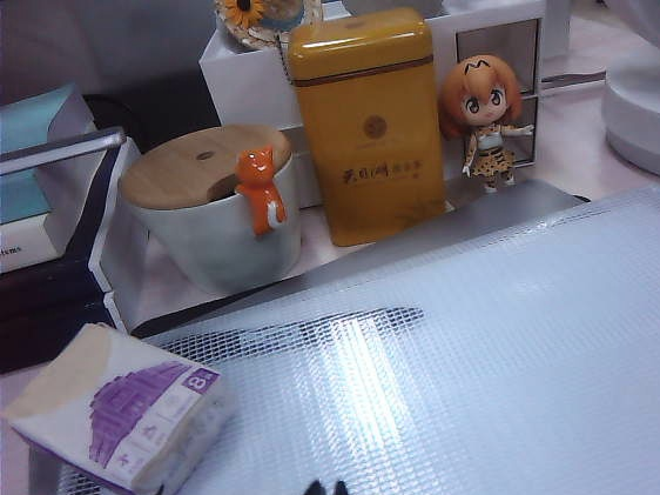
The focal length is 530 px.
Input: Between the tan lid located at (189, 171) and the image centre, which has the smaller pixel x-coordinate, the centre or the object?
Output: the object
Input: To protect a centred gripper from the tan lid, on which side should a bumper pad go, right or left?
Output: left
